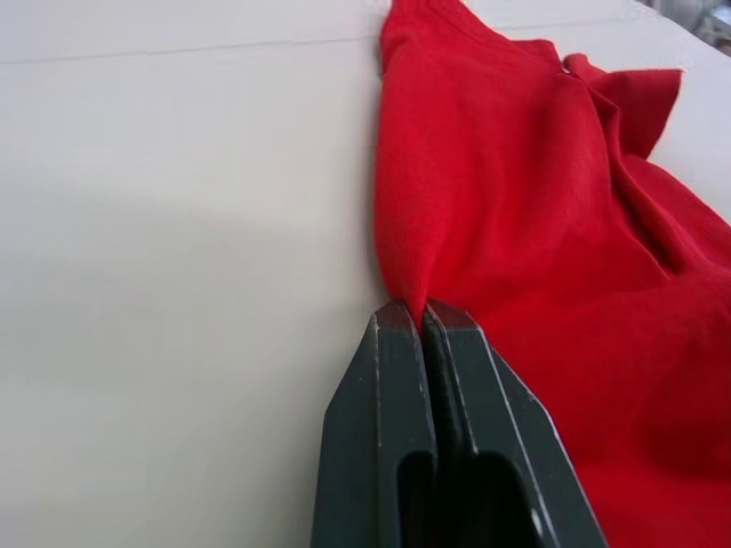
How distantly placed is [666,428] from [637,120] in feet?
0.495

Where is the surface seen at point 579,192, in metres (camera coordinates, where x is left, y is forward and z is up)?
(-0.063, 0.133, 0.024)

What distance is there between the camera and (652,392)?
9.1 cm

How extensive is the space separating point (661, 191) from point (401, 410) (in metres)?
0.151

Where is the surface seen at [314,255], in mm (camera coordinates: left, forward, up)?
(13, 112, 4)

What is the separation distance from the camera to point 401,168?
0.122 metres

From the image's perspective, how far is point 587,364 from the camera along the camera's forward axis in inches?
3.60

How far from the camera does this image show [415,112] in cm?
14.9

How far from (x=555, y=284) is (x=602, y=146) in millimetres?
78

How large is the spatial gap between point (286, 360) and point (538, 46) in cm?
21.4

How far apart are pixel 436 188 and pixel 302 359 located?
2.27 inches

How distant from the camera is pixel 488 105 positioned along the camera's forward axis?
0.166 m

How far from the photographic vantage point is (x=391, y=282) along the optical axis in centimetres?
10.2

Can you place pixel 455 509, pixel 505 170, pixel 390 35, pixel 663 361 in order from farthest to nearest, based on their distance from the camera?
pixel 390 35 > pixel 505 170 > pixel 663 361 > pixel 455 509

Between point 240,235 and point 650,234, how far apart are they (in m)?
0.126

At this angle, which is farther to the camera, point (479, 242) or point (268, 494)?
point (479, 242)

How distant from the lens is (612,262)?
0.123 metres

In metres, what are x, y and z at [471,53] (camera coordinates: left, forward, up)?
(-0.047, 0.199, 0.098)

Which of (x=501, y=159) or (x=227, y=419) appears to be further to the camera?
(x=501, y=159)

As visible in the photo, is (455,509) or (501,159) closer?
(455,509)

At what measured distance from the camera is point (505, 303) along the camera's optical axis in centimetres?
10.5

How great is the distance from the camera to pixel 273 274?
0.106 m

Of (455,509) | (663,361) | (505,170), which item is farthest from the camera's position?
(505,170)
